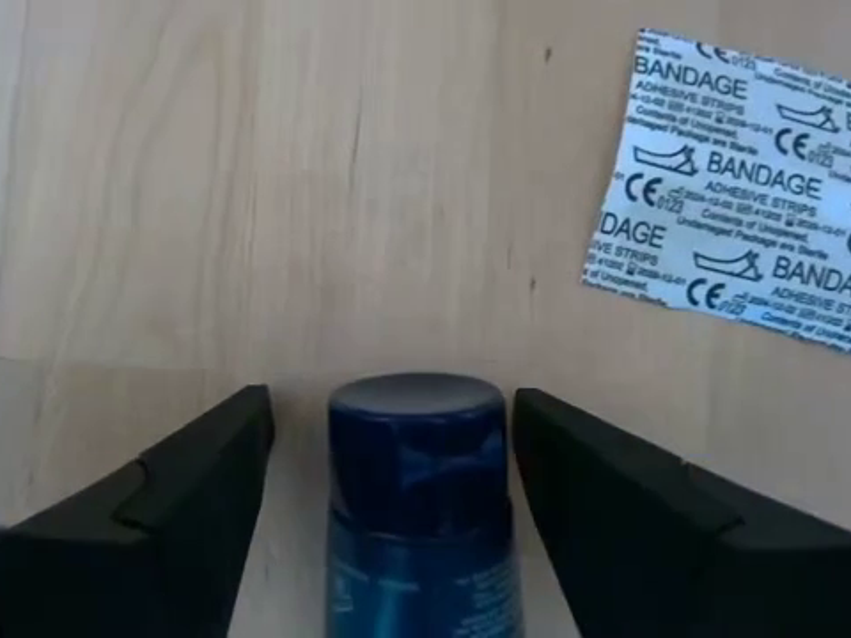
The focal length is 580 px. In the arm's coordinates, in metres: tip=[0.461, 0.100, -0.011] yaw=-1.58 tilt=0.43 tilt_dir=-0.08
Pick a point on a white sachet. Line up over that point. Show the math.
White sachet: at (761, 201)
Where the gripper would land: (399, 412)
Offset right in the image ≈ 0.072 m
Offset up in the image ≈ 0.041 m
Image right, in the arm's axes = (cos(yaw), sin(yaw)) = (cos(-1.58), sin(-1.58)) = (-0.009, -1.000)
Image up, in the arm's axes = (-sin(yaw), cos(yaw)) = (1.000, -0.009)
Move = offset right × image right + offset up × image up = 0.072 × (-0.009, -1.000) + 0.041 × (1.000, -0.009) = (0.040, -0.072) m
Target = tip + move = (0.461, 0.100) + (0.040, -0.072) = (0.501, 0.028) m
Distance to move = √(0.040² + (-0.072)²) = 0.082 m
Lined up already (within 0.02 m)? 0.082 ≥ 0.02, so no
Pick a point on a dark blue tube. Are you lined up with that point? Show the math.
Dark blue tube: at (419, 488)
Where the gripper would land: (399, 412)
Offset right in the image ≈ -0.001 m
Offset up in the image ≈ -0.008 m
Image right, in the arm's axes = (cos(yaw), sin(yaw)) = (cos(-1.58), sin(-1.58)) = (-0.009, -1.000)
Image up, in the arm's axes = (-sin(yaw), cos(yaw)) = (1.000, -0.009)
Move = offset right × image right + offset up × image up = -0.001 × (-0.009, -1.000) + (-0.008) × (1.000, -0.009) = (-0.008, 0.001) m
Target = tip + move = (0.461, 0.100) + (-0.008, 0.001) = (0.453, 0.101) m
Distance to move = √((-0.008)² + 0.001²) = 0.008 m
Lined up (within 0.02 m)? 0.008 < 0.02, so yes
